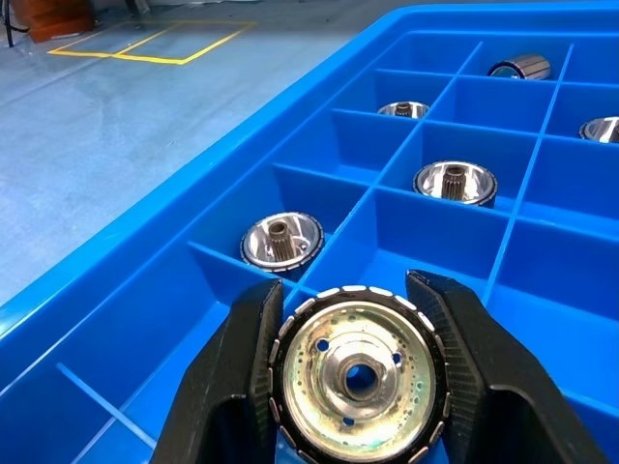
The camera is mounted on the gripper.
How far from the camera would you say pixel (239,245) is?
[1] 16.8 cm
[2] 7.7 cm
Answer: 1
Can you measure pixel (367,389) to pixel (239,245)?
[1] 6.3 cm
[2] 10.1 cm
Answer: 2
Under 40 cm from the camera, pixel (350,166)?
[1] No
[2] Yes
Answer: 2
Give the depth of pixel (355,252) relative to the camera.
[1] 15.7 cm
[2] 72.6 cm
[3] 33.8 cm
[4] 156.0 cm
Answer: 1
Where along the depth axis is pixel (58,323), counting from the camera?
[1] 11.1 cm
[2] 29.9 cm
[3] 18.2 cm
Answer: 1
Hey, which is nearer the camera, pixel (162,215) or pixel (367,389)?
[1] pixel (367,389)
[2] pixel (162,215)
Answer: 1
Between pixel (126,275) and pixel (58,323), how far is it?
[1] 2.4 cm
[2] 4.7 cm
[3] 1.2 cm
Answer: 1
